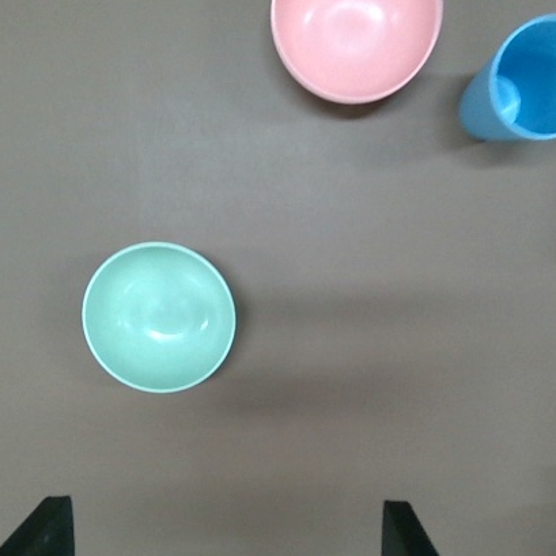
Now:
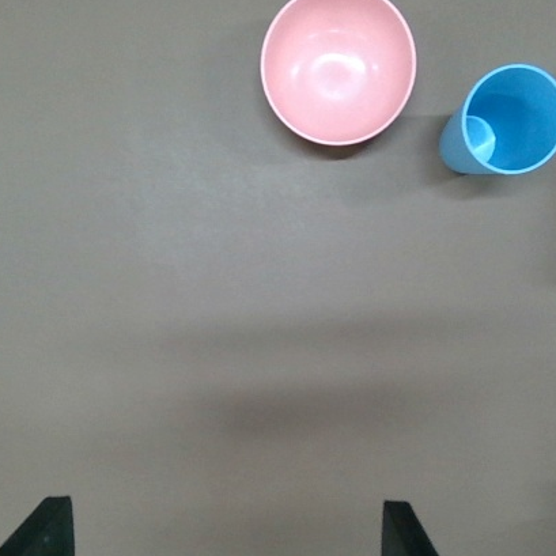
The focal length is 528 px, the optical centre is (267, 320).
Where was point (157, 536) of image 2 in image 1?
[145, 512]
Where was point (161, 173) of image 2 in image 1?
[158, 127]
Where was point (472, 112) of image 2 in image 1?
[500, 70]
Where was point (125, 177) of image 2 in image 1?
[119, 130]
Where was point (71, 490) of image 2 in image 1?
[56, 463]
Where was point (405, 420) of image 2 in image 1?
[409, 400]
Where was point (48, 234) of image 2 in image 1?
[34, 190]
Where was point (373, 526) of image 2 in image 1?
[370, 508]
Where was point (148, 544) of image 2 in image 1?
[137, 520]
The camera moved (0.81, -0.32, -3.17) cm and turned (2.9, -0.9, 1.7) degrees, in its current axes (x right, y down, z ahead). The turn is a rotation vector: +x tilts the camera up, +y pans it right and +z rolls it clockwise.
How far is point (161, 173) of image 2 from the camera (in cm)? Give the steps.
Match in image 1: (158, 127)
Lens distortion: small
Without the rotation = (158, 127) rotated by (-2.9, 0.9, -1.7) degrees = (163, 160)
Disparity in y = 160 - 173 = -13 px
Pixels from centre = 160 - 320 = -160 px
Depth = (focal length * move down - pixels from centre * move ahead) / disparity = (528 * (-0.32) - (-160) * (-3.17)) / (-13) = (-168.96 - 507.2) / (-13) = -676.16 / (-13) = 52.0 cm
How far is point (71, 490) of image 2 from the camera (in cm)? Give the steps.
Match in image 1: (56, 463)
Lens distortion: small
Without the rotation = (56, 463) rotated by (-2.9, 0.9, -1.7) degrees = (67, 497)
Disparity in y = 497 - 490 = 7 px, too small to triangulate
Estimated depth ≈ 57.3 cm
